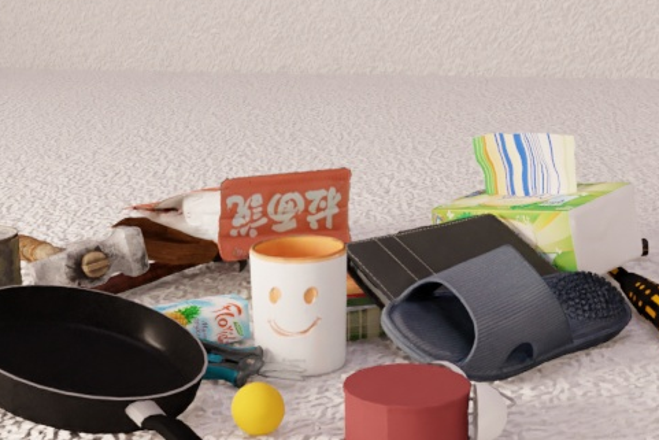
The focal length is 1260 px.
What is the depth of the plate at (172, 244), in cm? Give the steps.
Edges: (115, 224), (218, 259)
True size parallel to the image plane ≈ 11.6 cm
Size in the image = √((218 - 115)² + (259 - 224)²) = 109 px
Depth = focal length × true size / size in the image = 1260 × 11.6 / 109 = 134.1 cm
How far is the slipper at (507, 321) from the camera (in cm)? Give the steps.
Edges: (406, 355), (610, 280)
True size parallel to the image plane ≈ 18.4 cm
Size in the image = √((610 - 406)² + (355 - 280)²) = 217 px
Depth = focal length × true size / size in the image = 1260 × 18.4 / 217 = 106.8 cm
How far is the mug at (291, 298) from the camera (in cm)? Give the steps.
Edges: (298, 235), (298, 378)
True size parallel to the image plane ≈ 12.4 cm
Size in the image = 378 - 235 = 143 px
Depth = focal length × true size / size in the image = 1260 × 12.4 / 143 = 109.3 cm
